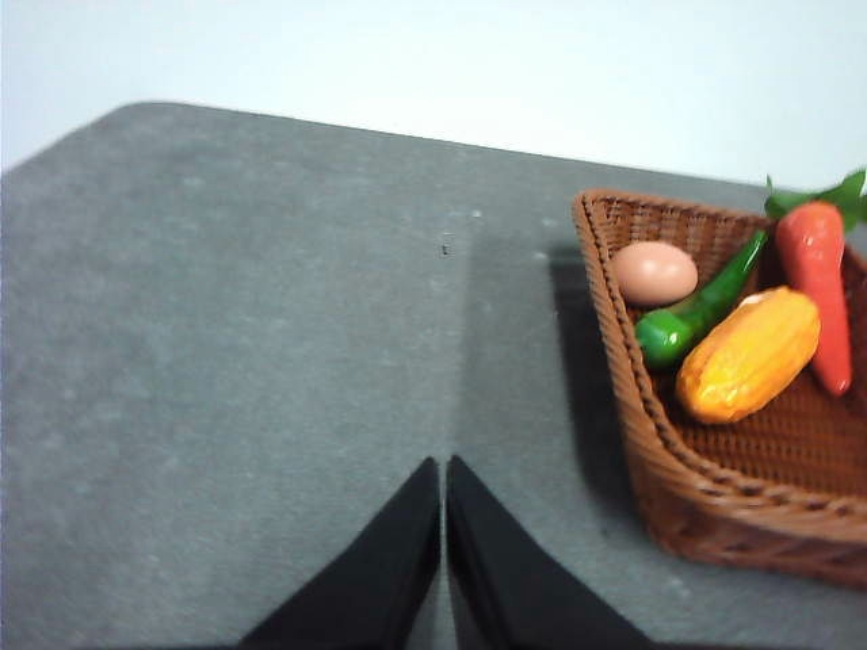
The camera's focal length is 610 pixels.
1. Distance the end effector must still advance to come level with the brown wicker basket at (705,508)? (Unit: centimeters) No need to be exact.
The fingertips would come level with the brown wicker basket after a forward move of 7cm.
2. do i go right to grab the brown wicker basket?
Yes
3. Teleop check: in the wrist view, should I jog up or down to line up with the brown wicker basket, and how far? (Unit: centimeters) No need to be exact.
In the gripper's frame, the brown wicker basket sits relative to its pointing line, up or down, at 6cm down.
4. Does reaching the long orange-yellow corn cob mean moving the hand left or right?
Relative to the gripper, the long orange-yellow corn cob is on the right.
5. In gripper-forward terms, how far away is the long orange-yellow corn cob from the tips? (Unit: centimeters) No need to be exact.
Ignoring sideways offset, the long orange-yellow corn cob is ahead of the fingertips along the gripper's axis by 18cm.
